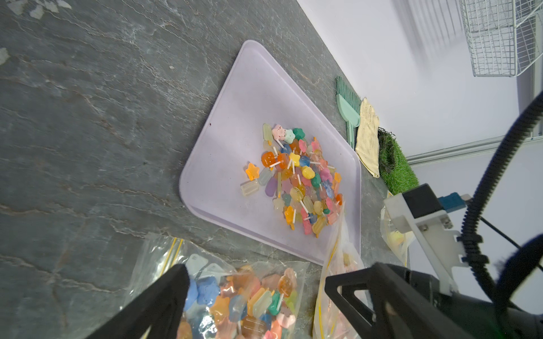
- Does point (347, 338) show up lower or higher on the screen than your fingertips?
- lower
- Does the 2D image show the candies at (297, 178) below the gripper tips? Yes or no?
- no
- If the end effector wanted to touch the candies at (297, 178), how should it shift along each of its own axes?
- right by 0.036 metres; down by 0.057 metres; forward by 0.188 metres
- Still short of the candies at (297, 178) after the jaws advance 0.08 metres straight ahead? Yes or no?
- yes
